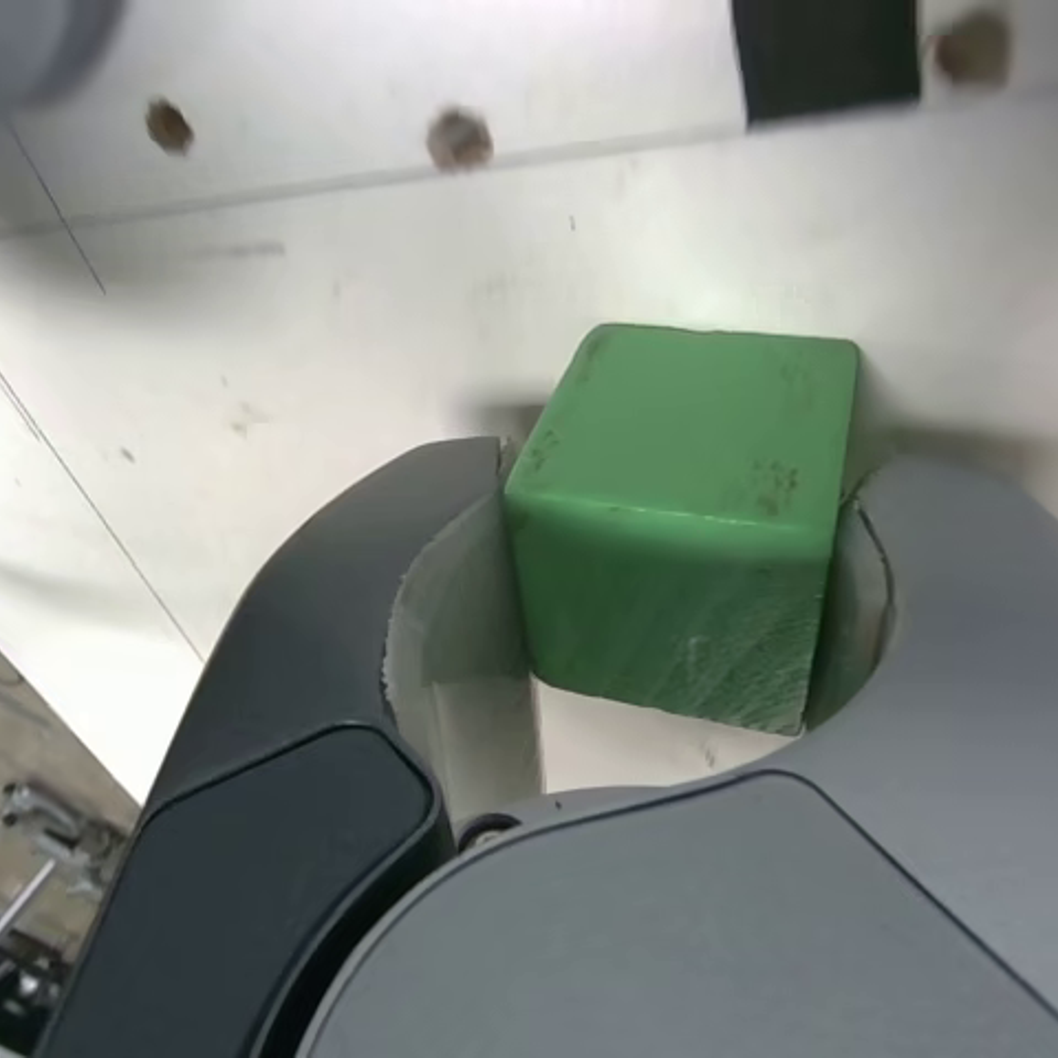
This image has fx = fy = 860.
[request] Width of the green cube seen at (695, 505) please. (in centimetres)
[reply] ~3.9cm
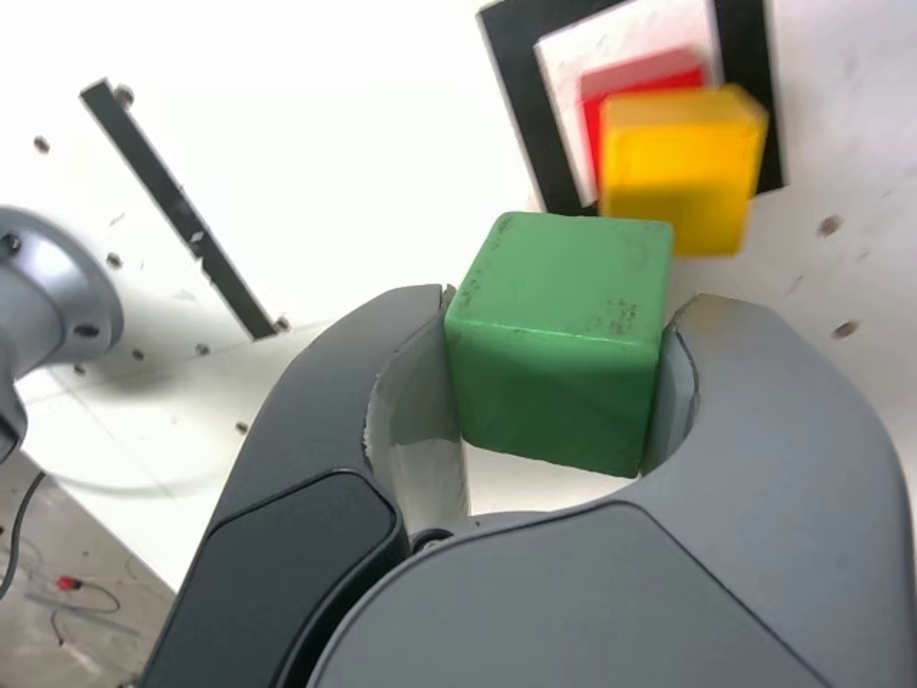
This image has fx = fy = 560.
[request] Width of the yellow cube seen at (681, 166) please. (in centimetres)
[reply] ~4.2cm
